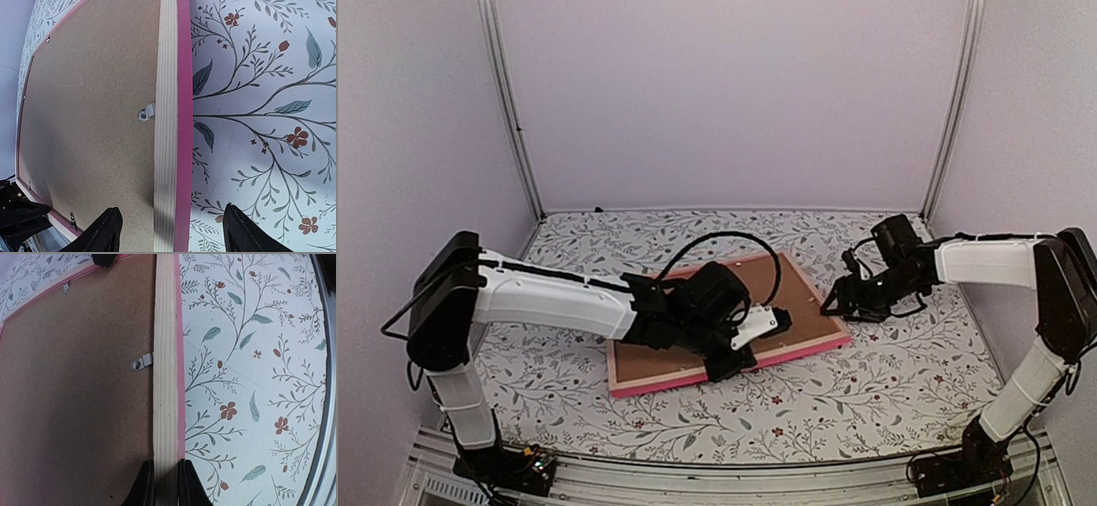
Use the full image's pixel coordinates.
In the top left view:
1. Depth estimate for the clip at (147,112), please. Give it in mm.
The depth is 118 mm.
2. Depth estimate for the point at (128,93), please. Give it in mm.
The depth is 129 mm.
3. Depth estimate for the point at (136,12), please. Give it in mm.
The depth is 137 mm.
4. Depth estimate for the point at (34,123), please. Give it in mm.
The depth is 244 mm.
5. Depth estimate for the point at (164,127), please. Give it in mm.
The depth is 96 mm.
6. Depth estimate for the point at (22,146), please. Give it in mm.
The depth is 286 mm.
